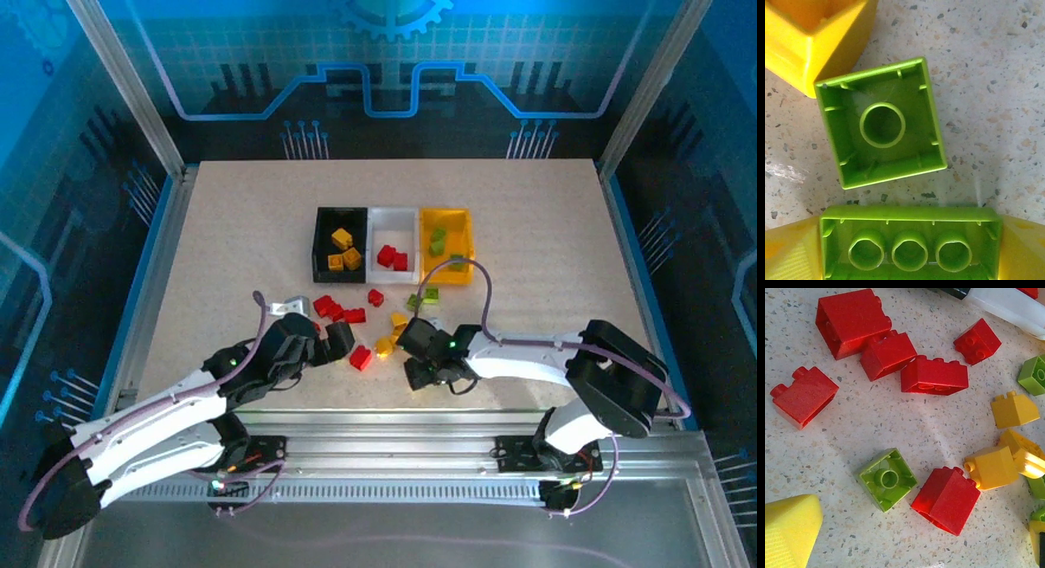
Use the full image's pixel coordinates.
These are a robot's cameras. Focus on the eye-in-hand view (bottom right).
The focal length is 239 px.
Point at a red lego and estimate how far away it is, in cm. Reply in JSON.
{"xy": [944, 499], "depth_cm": 17.3}
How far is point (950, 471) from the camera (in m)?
0.186
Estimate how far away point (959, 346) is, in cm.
23.1
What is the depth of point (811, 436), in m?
0.163
